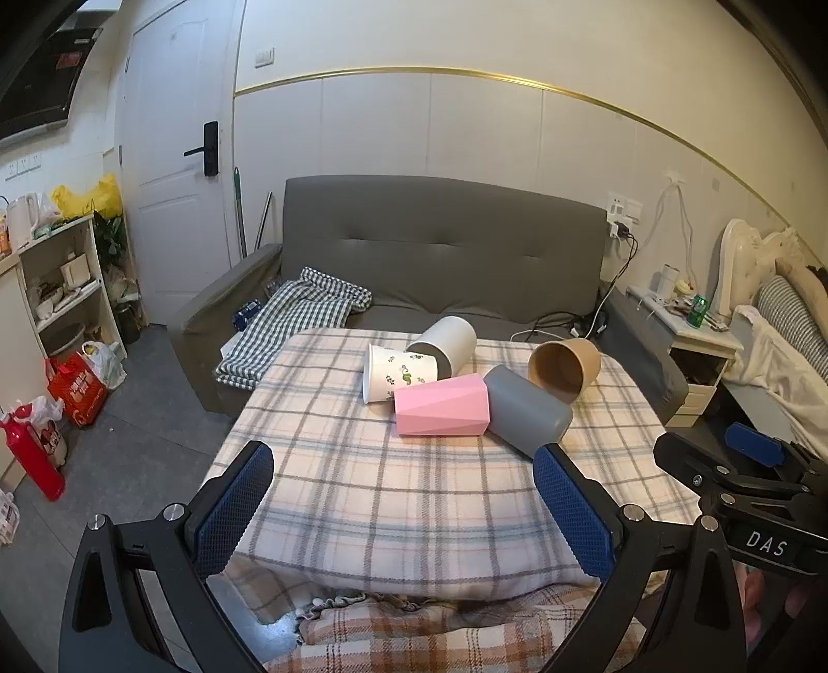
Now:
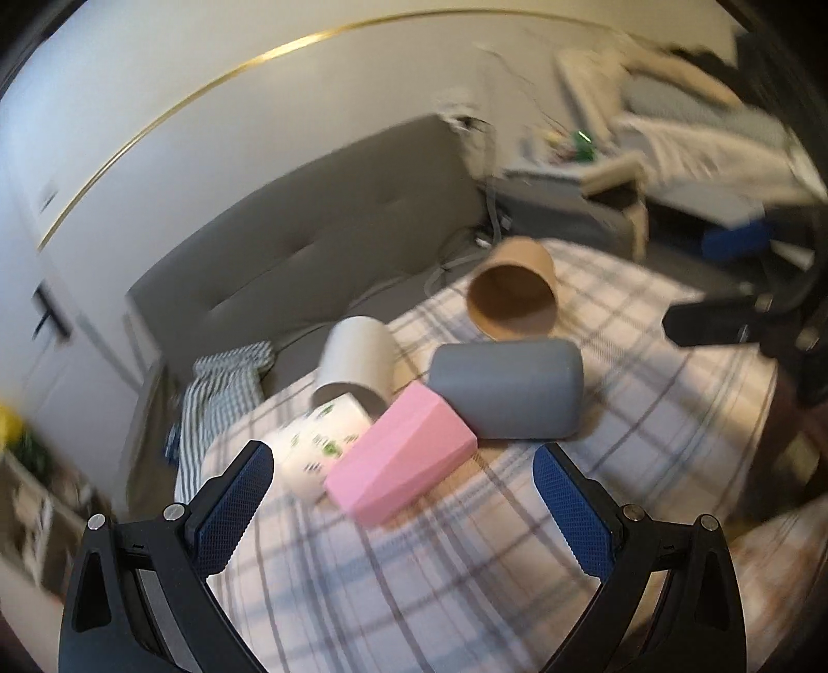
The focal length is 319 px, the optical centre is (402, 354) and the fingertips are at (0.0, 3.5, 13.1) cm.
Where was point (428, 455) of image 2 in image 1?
[458, 412]
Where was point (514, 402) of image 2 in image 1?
[521, 418]
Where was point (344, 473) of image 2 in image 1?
[406, 393]
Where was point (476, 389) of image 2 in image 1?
[505, 400]
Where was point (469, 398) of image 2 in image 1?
[499, 402]
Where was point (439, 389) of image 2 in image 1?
[487, 385]
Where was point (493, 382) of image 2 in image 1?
[517, 401]
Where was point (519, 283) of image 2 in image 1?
[569, 368]
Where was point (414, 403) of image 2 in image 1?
[469, 382]
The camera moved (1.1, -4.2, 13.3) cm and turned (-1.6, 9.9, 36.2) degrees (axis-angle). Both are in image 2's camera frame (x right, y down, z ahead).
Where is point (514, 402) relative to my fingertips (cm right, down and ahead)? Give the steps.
Same point in image 1: (521, 418)
Lens distortion: too large to triangulate
Depth ~ 18.9 cm
Right of the camera ~ 7.0 cm
Down from the camera ~ 3.0 cm
From the fingertips = (right, down, depth) - fingertips = (7.0, 3.0, 18.9) - (0.0, 3.5, 13.1) = (7.0, -0.5, 5.8) cm
Would closing now pinch that exact spot? no
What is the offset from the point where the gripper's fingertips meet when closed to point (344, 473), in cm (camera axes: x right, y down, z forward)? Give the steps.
Same point in image 1: (406, 393)
Lens distortion: too large to triangulate
Depth ~ 19.3 cm
Right of the camera ~ -3.7 cm
Down from the camera ~ 7.7 cm
From the fingertips = (right, down, depth) - fingertips = (-3.7, 7.7, 19.3) - (0.0, 3.5, 13.1) = (-3.7, 4.2, 6.2) cm
Would closing now pinch that exact spot? no
